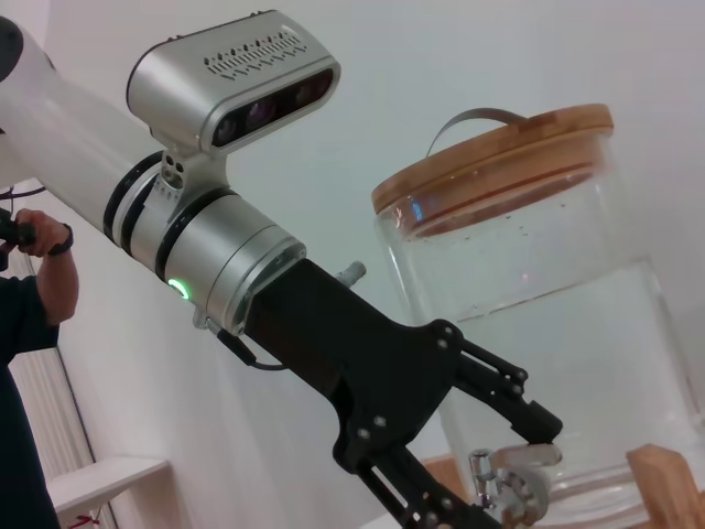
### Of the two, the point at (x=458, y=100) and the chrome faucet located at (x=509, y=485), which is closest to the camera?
the chrome faucet located at (x=509, y=485)

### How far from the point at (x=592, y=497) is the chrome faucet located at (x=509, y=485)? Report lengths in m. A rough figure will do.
about 0.04 m

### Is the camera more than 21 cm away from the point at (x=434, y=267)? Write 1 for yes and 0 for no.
1

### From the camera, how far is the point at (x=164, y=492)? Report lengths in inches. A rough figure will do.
about 54 in

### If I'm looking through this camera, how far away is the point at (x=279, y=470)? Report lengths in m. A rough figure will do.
about 1.02 m

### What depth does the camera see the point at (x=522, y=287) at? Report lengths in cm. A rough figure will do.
about 36 cm

